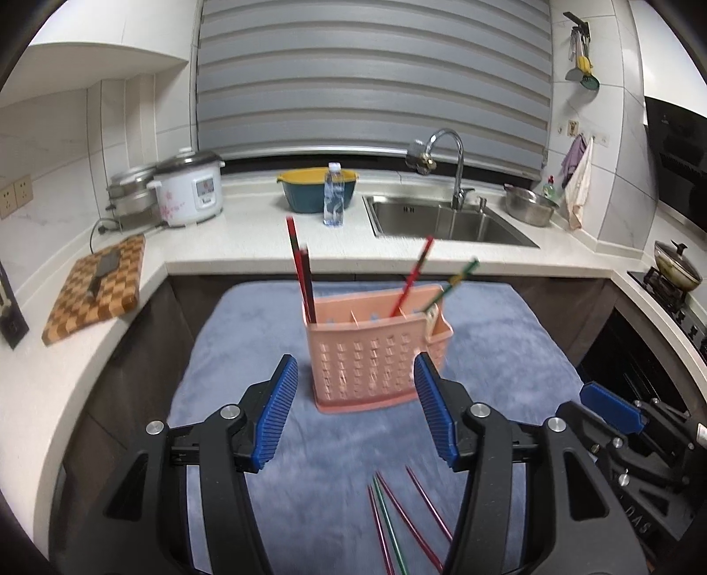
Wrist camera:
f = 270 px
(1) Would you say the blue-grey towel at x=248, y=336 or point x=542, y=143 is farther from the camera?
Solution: point x=542, y=143
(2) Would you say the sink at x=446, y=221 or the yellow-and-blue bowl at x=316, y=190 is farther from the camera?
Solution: the sink
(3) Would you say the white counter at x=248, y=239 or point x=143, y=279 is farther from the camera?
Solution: the white counter at x=248, y=239
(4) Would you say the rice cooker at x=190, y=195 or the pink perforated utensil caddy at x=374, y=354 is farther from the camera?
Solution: the rice cooker
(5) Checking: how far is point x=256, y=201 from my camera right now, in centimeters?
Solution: 98 cm
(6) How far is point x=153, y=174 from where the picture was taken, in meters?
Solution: 0.66 m
